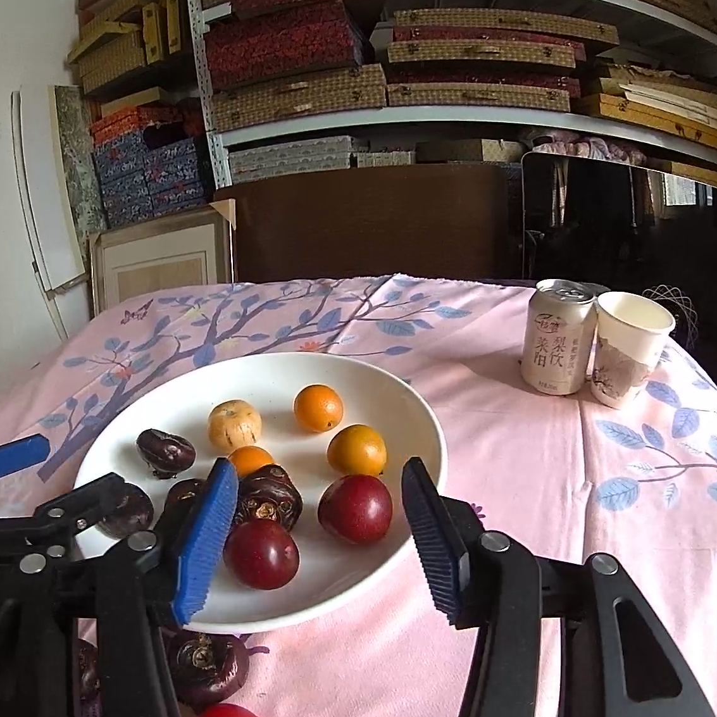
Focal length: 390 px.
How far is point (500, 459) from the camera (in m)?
0.254
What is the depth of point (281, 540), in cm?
18.0
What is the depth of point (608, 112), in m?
0.660
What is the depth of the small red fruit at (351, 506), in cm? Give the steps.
Actual size ~ 3.8 cm
Edges: (321, 498), (391, 517)
Apparent size = sqrt((391 - 321)**2 + (517 - 498)**2) = 73 px
Distance = focal length * actual size / apparent size = 390 * 3.8 / 73 = 20.3 cm
